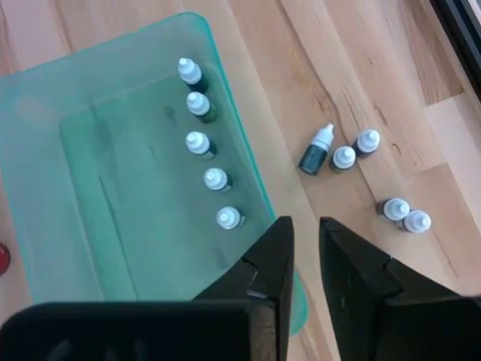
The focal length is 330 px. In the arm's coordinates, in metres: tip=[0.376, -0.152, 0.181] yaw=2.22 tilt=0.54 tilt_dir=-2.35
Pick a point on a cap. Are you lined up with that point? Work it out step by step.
Cap: pixel (189, 71)
Spot straight below the gripper: (308, 234)
Offset right in the picture ≈ -0.100 m
Offset up in the picture ≈ 0.136 m
Picture right, in the arm's axes = (cos(yaw), sin(yaw)) = (cos(2.22), sin(2.22)) = (-0.605, 0.797)
Picture up, in the arm's axes = (-sin(yaw), cos(yaw)) = (-0.797, -0.605)
Move = offset right × picture right + offset up × picture up = -0.100 × (-0.605, 0.797) + 0.136 × (-0.797, -0.605) = (-0.048, -0.162) m
Goal = tip + move = (0.376, -0.152) + (-0.048, -0.162) = (0.328, -0.314) m
Distance to move = √((-0.048)² + (-0.162)²) = 0.169 m
Lined up (within 0.02 m)? 0.169 ≥ 0.02, so no
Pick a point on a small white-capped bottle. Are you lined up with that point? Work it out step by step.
Small white-capped bottle: pixel (200, 145)
Spot straight below the gripper: (308, 234)
Offset right in the picture ≈ -0.088 m
Offset up in the picture ≈ 0.072 m
Picture right, in the arm's axes = (cos(yaw), sin(yaw)) = (cos(2.22), sin(2.22)) = (-0.605, 0.797)
Picture up, in the arm's axes = (-sin(yaw), cos(yaw)) = (-0.797, -0.605)
Move = offset right × picture right + offset up × picture up = -0.088 × (-0.605, 0.797) + 0.072 × (-0.797, -0.605) = (-0.004, -0.114) m
Goal = tip + move = (0.376, -0.152) + (-0.004, -0.114) = (0.372, -0.266) m
Distance to move = √((-0.004)² + (-0.114)²) = 0.114 m
Lined up (within 0.02 m)? 0.114 ≥ 0.02, so no
